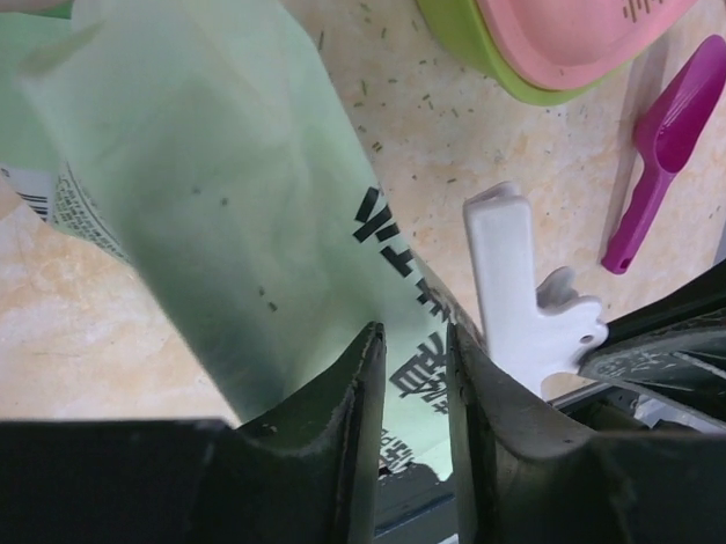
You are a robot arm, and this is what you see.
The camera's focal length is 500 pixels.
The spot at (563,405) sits 55.7 centimeters from the camera.
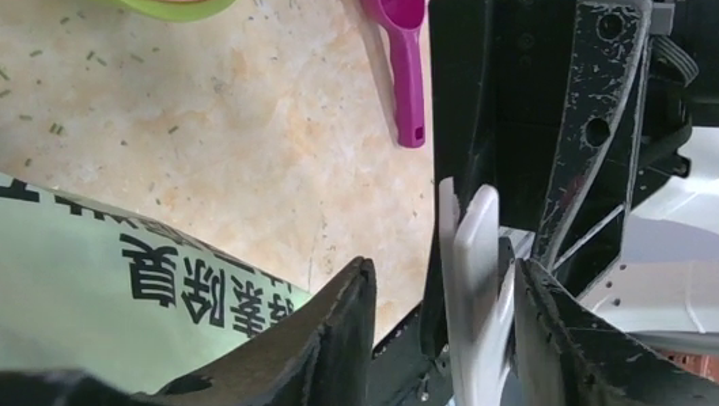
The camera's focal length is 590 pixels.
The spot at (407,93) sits 55.2 centimeters from the camera.
